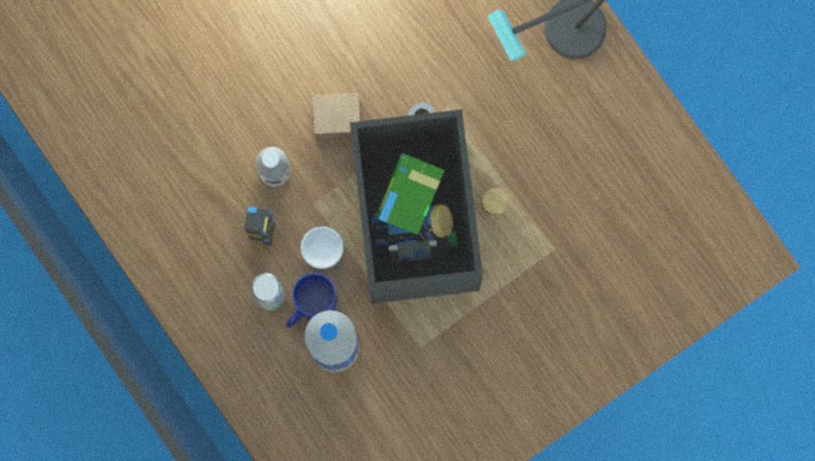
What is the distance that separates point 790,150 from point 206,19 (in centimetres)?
155.3

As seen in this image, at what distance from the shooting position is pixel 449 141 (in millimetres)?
4261

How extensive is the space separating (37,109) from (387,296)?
2.474 ft

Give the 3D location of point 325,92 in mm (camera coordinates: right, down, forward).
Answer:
(-153, -257, 4278)

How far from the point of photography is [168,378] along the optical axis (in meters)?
5.094

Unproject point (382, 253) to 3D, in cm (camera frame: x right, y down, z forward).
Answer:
(-4.5, 4.2, 423.2)

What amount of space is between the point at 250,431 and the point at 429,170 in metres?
0.598

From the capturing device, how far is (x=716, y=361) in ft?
16.842

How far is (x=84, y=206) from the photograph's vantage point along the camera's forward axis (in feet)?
13.939

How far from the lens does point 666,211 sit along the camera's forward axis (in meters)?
4.245

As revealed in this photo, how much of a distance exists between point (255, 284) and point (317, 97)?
380 mm

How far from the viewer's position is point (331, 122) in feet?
13.827

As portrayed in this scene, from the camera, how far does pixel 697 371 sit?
513.1cm

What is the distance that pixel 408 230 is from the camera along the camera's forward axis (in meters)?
4.025
